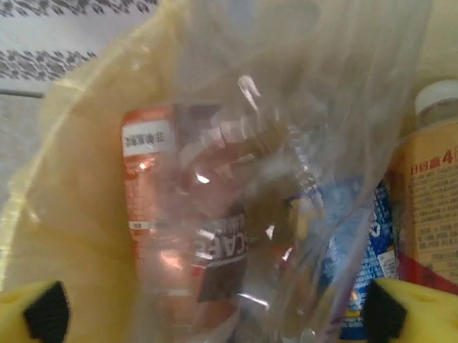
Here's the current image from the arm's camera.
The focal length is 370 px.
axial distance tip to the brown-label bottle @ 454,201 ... 0.06 m.
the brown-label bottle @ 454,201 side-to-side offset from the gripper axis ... Right 0.10 m.
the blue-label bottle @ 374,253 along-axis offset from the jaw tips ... 0.07 m.
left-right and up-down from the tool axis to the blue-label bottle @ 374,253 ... Right 0.08 m and down 0.05 m.
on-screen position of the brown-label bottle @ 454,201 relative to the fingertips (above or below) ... Above.
